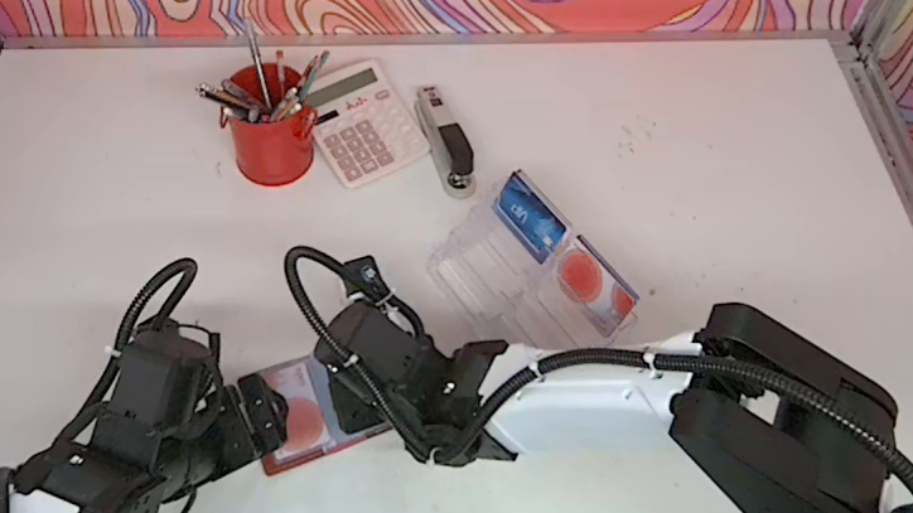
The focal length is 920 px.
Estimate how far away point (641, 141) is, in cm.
113.6
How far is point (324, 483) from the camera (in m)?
0.868
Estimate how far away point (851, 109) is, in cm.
118.1
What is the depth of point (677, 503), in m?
0.863
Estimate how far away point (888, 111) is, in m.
1.234
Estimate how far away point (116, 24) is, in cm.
126.6
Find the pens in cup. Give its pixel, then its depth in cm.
(267, 100), 105.6 cm
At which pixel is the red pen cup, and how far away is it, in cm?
(270, 117), 98.9 cm
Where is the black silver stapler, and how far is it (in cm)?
(454, 151), 105.5 cm
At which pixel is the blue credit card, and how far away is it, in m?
(523, 209), 0.955 m
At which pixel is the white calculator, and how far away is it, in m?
(375, 136), 1.114 m
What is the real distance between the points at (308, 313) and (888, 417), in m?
0.387
